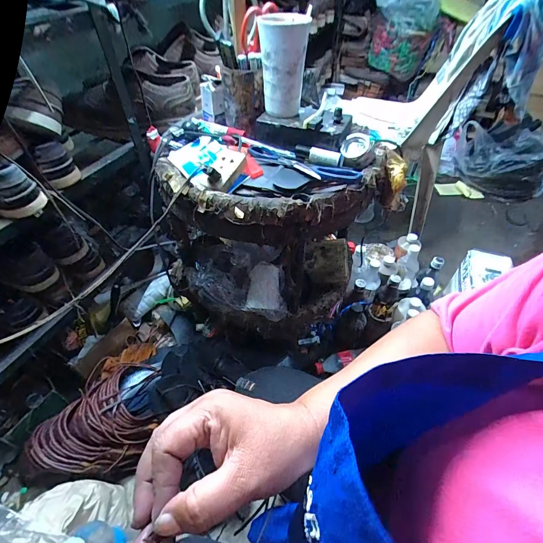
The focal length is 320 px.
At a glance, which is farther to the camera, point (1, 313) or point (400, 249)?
point (400, 249)

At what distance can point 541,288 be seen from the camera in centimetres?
21.0

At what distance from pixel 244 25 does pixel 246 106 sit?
0.389ft

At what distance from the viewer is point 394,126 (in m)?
1.100

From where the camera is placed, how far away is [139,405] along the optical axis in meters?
0.737

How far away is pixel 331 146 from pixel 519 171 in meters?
1.283

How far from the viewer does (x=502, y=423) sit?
0.584 ft

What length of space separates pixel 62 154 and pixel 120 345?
0.503 metres

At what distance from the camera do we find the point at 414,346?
28.8 cm

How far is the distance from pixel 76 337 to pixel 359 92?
6.004ft

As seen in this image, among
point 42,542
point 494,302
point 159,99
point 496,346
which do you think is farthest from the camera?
point 159,99

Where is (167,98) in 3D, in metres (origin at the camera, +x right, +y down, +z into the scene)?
(-0.214, -0.357, 0.680)

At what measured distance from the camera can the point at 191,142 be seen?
560mm

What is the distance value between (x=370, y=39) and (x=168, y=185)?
1.748m

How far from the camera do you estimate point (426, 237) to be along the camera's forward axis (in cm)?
129.1

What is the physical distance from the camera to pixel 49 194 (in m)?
0.562

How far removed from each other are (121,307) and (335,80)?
1527 mm

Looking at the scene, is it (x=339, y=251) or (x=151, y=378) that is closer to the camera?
(x=339, y=251)

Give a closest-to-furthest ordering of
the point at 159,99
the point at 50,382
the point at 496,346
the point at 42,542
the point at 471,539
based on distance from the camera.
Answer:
the point at 471,539 → the point at 496,346 → the point at 42,542 → the point at 159,99 → the point at 50,382

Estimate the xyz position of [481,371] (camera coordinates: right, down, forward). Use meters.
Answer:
(0.115, 0.055, 0.175)

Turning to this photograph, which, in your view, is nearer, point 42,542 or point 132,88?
point 42,542

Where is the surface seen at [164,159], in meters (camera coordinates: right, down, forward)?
(-0.173, -0.182, 0.533)

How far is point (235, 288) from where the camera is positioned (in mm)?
638
